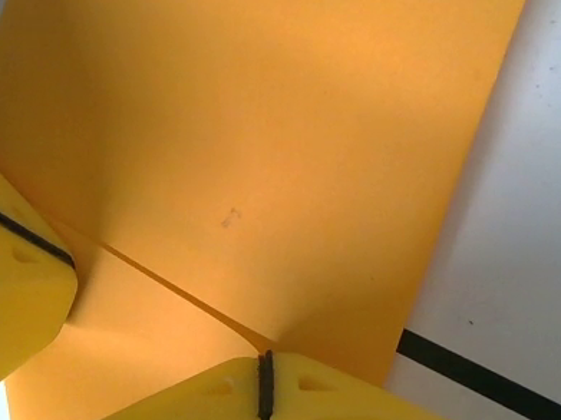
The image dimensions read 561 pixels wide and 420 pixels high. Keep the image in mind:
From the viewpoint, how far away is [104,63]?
4.25 inches

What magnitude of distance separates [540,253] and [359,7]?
1.92 inches

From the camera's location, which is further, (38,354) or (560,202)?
(38,354)

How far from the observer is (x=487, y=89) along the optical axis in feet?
0.29

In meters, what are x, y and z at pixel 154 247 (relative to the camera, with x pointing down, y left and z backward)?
(0.007, 0.023, -0.104)

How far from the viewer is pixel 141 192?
105mm

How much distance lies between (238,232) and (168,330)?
2.2 centimetres

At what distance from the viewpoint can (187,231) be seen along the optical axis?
4.03 inches

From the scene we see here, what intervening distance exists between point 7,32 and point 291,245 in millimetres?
76

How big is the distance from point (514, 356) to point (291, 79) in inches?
2.23

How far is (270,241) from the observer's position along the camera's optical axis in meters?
0.10

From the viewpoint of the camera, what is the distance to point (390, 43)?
0.306ft

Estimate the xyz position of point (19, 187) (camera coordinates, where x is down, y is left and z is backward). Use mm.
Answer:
(-5, 53, -113)

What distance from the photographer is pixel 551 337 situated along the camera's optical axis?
8.7 cm

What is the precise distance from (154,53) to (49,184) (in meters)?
0.03

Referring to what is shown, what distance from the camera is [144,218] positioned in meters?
0.10

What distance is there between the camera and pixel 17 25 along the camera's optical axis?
114 mm

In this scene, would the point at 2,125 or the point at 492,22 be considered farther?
the point at 2,125

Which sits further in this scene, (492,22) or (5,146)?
(5,146)

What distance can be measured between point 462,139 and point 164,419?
60 millimetres

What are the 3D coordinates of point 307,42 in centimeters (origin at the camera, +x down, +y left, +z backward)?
(-2.9, -0.5, -9.7)
